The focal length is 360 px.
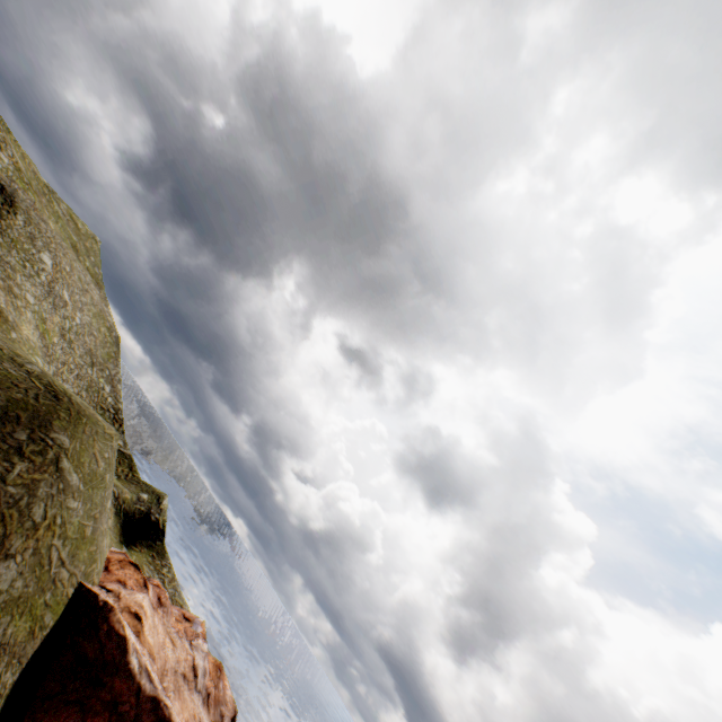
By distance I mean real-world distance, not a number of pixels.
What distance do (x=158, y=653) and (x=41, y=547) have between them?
12364 mm

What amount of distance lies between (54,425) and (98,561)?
9469mm

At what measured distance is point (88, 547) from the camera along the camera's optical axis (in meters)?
22.1

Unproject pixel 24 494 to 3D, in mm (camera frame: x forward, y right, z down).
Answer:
(18109, -16893, 6706)

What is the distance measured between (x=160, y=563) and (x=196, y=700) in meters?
13.5

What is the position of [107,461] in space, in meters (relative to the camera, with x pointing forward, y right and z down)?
(24.80, -17.40, 6.94)

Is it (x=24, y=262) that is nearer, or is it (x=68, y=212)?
(x=24, y=262)

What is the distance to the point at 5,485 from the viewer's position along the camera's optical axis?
1748cm

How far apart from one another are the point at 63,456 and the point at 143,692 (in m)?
13.8

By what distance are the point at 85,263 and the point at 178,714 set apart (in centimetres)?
6509

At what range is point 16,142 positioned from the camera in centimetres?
4962

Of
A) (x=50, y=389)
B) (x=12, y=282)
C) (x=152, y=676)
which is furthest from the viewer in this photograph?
(x=12, y=282)

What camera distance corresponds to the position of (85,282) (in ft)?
176

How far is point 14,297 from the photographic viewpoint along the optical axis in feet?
107

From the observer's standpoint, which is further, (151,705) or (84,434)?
(84,434)

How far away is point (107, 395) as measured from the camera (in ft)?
161

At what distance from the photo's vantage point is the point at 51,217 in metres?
51.1

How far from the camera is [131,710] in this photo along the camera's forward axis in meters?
19.1

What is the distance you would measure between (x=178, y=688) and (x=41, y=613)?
13348mm

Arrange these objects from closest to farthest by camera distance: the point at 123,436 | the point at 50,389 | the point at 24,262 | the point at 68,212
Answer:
the point at 50,389 → the point at 24,262 → the point at 123,436 → the point at 68,212

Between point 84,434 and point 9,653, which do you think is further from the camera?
point 84,434

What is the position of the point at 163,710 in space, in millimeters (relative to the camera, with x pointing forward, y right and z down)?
(19719, -10815, 19072)

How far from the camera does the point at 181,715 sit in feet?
81.7
